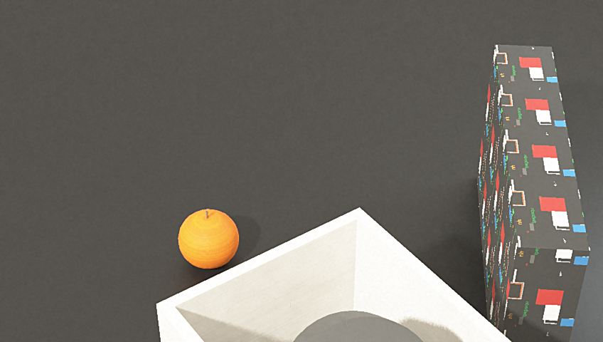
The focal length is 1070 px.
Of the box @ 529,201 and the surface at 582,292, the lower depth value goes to the box @ 529,201.
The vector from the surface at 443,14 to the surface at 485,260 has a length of 51.5 cm.
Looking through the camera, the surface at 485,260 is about 109.5 cm away.
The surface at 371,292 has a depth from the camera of 94.0 cm.
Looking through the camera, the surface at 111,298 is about 107.5 cm away.
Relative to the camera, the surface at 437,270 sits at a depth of 110.5 cm.
